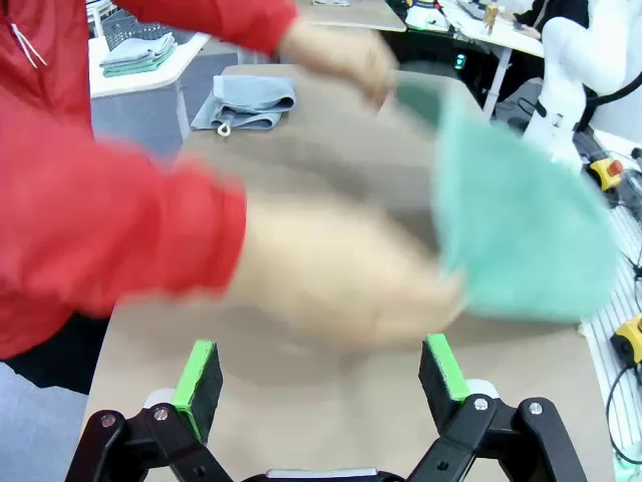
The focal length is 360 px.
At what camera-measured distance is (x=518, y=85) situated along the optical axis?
6.721 ft

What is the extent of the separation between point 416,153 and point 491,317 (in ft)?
1.043

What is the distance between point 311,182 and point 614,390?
646 millimetres

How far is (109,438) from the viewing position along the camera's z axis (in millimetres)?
78

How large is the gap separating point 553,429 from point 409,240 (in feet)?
1.323

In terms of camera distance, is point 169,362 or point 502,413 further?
point 169,362

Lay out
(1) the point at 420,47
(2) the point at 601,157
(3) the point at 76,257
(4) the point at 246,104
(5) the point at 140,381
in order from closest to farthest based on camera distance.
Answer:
(3) the point at 76,257 < (5) the point at 140,381 < (4) the point at 246,104 < (2) the point at 601,157 < (1) the point at 420,47

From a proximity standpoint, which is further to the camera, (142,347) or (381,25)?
(381,25)

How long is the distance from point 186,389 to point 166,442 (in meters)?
0.024

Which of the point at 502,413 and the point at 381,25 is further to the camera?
the point at 381,25

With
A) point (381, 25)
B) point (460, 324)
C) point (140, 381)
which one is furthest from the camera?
point (381, 25)

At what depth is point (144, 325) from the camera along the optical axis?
37.7 cm

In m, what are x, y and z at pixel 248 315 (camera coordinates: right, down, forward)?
(-0.079, 0.075, 0.392)

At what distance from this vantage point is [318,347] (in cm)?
37.2

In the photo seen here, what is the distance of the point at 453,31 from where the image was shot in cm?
155.9

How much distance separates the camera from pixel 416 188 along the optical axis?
539mm

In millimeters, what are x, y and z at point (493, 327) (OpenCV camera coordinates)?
(206, 95, 391)

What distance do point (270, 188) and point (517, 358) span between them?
1.322 ft

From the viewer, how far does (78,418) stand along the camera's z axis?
105.2 cm

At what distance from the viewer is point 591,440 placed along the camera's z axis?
29.2 cm

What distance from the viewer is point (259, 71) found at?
79.4cm

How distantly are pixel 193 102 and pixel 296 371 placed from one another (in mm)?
2533

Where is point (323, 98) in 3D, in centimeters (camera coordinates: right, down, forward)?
(0.8, -30.5, 70.5)
